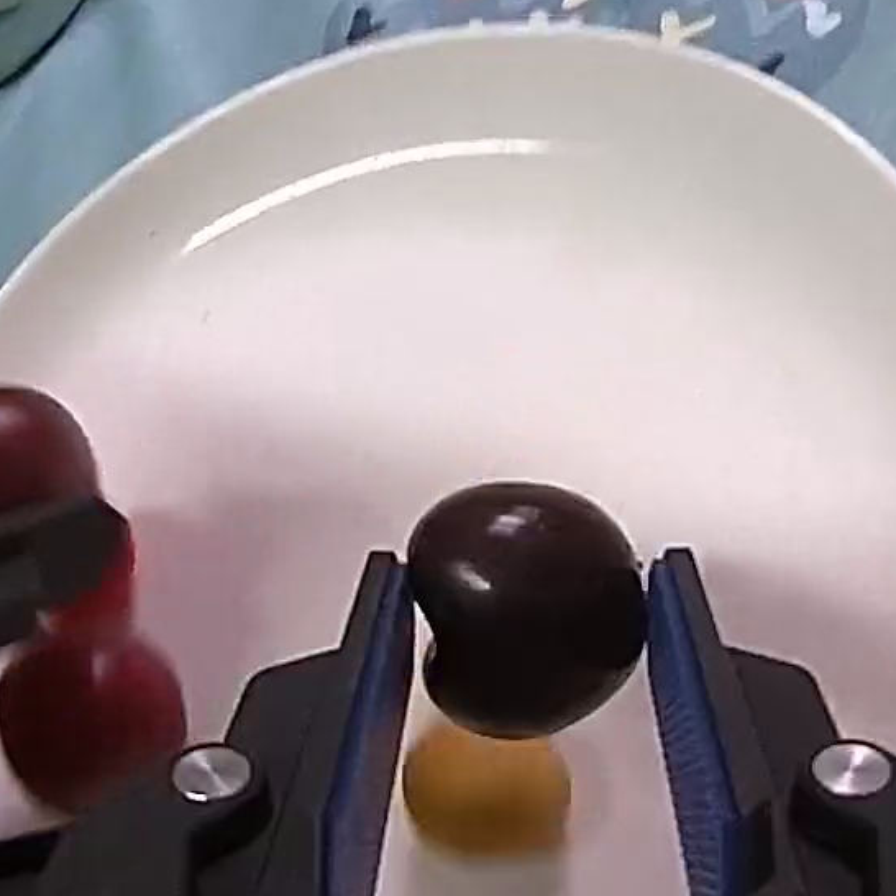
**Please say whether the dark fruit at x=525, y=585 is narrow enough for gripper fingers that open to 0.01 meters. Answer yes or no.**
No.

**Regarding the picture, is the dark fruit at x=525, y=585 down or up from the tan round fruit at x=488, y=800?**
Up.

